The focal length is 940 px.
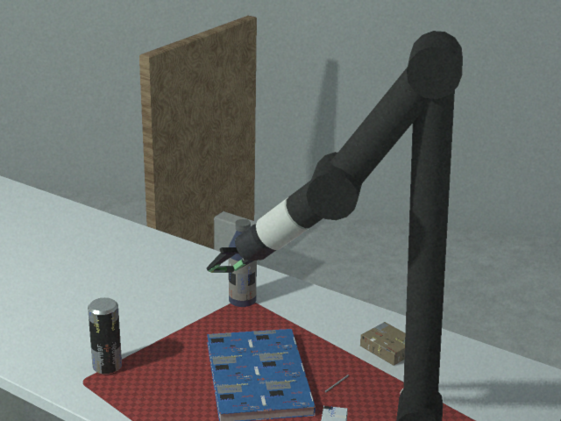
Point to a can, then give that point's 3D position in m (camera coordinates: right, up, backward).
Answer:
(104, 335), at (-0.307, -0.218, -1.628)

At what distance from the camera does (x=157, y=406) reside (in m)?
1.594

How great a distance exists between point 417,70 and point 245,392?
2.286 ft

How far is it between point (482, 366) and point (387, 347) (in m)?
0.177

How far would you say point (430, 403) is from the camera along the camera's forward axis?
54.66 inches

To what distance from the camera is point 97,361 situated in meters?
1.656

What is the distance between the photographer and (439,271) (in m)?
1.295

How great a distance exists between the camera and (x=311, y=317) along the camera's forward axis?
6.106 ft

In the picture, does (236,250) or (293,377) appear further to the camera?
(293,377)

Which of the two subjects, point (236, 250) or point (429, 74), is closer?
point (429, 74)

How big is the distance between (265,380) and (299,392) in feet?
0.221

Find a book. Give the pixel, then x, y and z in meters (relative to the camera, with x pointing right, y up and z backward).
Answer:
(259, 376), at (-0.038, -0.292, -1.645)

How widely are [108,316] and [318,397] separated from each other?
391 millimetres

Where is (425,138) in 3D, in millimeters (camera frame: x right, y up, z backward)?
(186, 93, -1207)

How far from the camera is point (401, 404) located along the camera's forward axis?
142.2 cm

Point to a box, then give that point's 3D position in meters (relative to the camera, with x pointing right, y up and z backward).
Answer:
(385, 343), at (0.194, -0.246, -1.738)

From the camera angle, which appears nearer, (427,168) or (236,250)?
(427,168)

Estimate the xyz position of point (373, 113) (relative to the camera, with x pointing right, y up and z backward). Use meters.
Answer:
(0.119, 0.124, -1.202)

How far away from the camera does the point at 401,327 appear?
1.836 meters

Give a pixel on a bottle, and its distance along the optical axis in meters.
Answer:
[244,276], 1.853 meters

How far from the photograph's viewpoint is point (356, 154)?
1.208 meters
